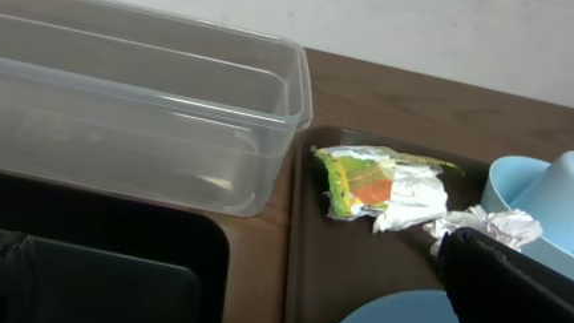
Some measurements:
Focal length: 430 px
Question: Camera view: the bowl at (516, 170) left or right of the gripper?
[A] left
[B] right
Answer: B

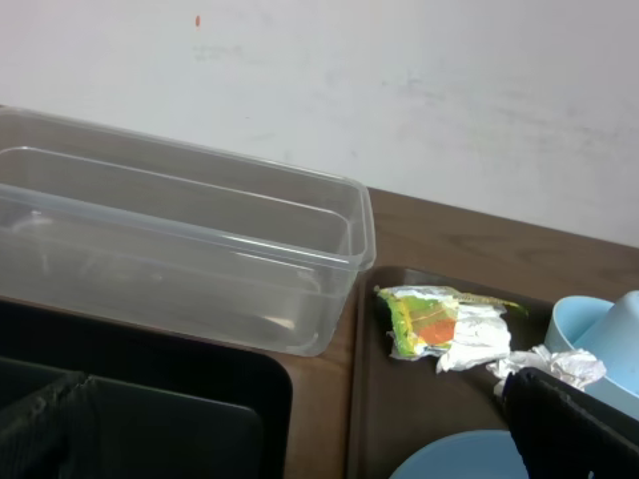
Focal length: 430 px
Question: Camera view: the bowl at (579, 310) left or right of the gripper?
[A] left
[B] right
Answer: B

